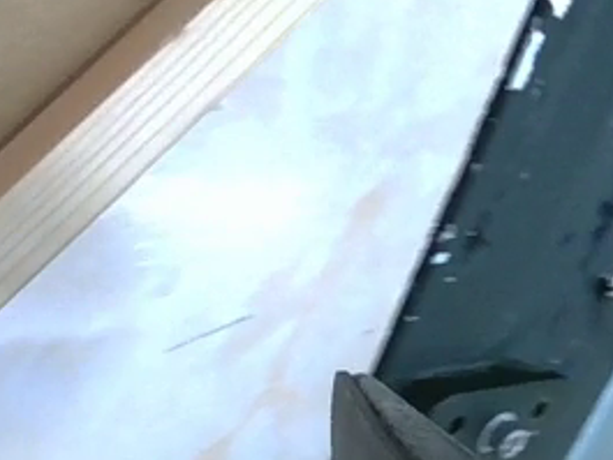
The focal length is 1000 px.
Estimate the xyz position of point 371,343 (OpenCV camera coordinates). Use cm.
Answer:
(1.4, 2.7, 24.1)

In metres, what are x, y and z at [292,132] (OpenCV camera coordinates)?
(-0.003, -0.018, 0.188)

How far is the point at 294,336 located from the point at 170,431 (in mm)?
34

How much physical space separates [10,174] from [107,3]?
0.090 ft

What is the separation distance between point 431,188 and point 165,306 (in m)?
0.072

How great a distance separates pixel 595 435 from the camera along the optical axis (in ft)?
1.152

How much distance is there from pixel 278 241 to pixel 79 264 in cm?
4.7

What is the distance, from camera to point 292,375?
0.739 ft

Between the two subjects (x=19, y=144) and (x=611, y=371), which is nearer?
(x=19, y=144)

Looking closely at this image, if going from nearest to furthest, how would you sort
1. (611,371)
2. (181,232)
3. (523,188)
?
(181,232)
(523,188)
(611,371)

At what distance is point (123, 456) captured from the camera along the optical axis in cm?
19.8

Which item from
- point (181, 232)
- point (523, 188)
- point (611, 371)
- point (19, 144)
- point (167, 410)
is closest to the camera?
point (19, 144)

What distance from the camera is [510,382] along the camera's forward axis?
0.928 ft

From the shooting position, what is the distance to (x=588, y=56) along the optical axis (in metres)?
0.243

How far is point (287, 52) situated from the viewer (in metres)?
0.178

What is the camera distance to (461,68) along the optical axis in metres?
0.214

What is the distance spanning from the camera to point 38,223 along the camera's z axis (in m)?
0.145

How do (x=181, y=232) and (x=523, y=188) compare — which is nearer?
(x=181, y=232)

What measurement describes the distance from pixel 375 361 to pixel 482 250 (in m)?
0.038

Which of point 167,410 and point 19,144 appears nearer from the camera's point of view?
point 19,144

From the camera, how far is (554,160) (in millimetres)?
254

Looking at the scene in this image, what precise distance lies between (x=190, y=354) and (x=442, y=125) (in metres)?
0.073

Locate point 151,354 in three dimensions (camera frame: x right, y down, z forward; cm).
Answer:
(-3.0, 2.4, 19.0)
